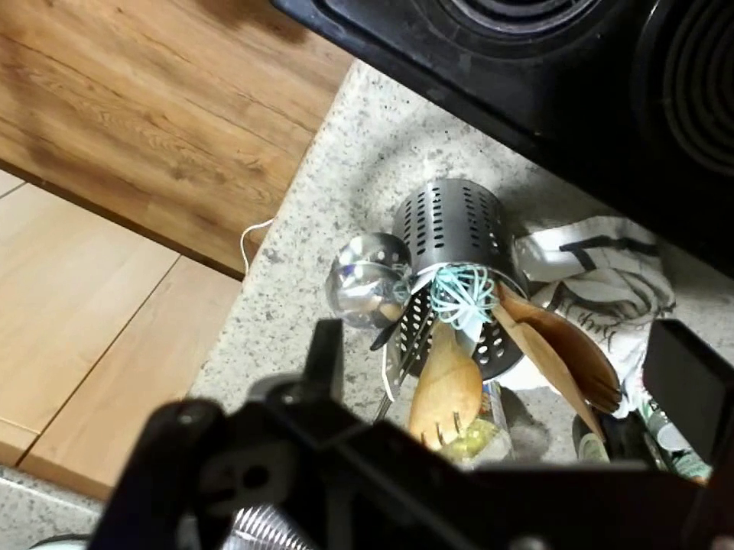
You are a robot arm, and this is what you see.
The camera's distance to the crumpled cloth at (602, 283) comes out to 22.0 inches.
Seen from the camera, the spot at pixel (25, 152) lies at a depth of 60.9 inches.
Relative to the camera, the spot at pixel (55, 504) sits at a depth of 35.5 inches.
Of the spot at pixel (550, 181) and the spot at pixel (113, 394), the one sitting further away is the spot at pixel (113, 394).
